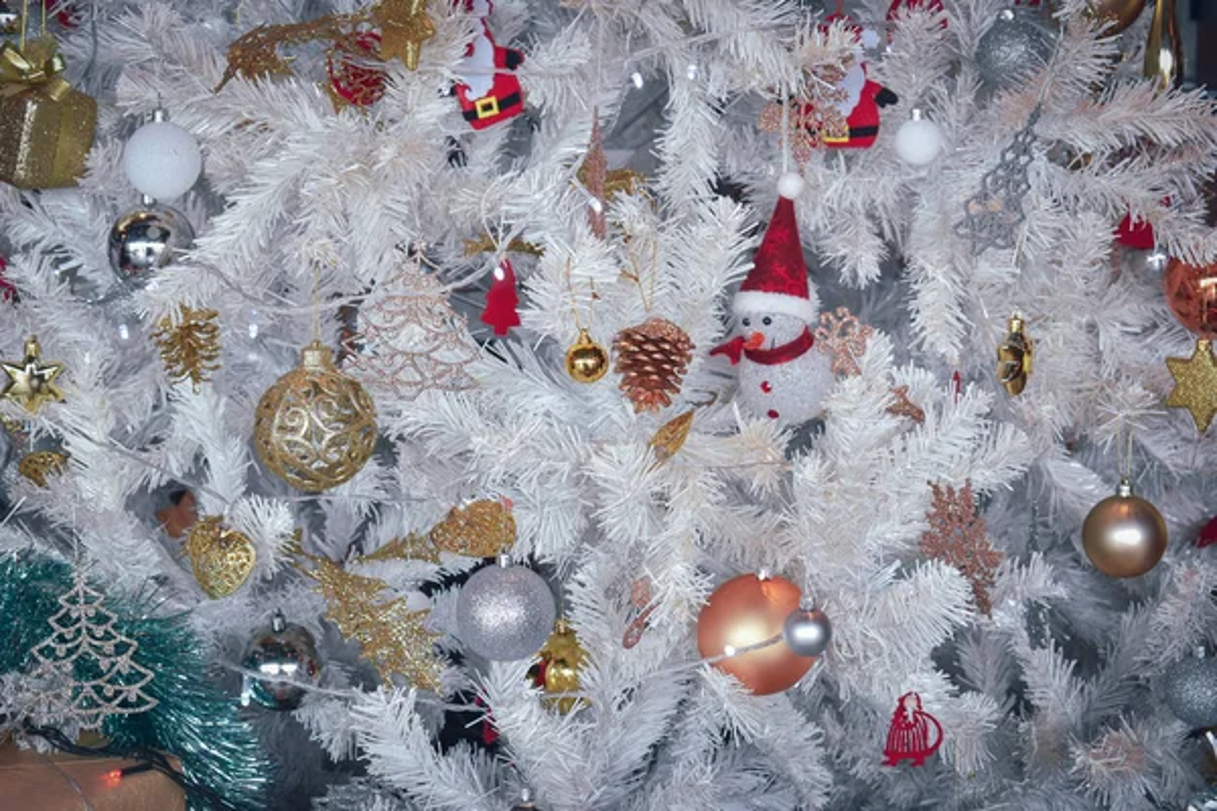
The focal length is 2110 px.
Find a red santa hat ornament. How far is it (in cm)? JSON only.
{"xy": [779, 264], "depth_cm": 135.2}
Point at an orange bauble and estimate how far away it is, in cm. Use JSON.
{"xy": [751, 627], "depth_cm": 133.5}
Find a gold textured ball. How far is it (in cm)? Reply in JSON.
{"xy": [315, 424], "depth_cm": 129.5}
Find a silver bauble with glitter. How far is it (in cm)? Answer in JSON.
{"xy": [506, 613], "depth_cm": 132.9}
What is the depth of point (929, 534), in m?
1.372
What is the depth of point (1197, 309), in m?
1.436
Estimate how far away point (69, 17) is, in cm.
149.4
